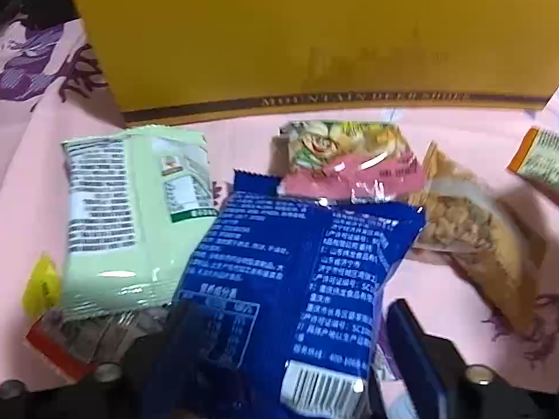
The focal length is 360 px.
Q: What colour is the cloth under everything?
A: The cloth is pale pink with purple patterns.
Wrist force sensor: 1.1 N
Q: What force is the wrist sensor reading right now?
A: The wrist force sensor reads 1.1 N.
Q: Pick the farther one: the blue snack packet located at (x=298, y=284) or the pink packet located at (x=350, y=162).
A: The pink packet.
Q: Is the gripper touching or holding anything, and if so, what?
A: It seems to be around the blue packet
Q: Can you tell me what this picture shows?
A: Several snack packets lie on a pink patterned cloth in front of a golden-yellow box, with dark gripper fingers at the bottom edge.
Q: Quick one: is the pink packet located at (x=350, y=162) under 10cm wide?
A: Yep.
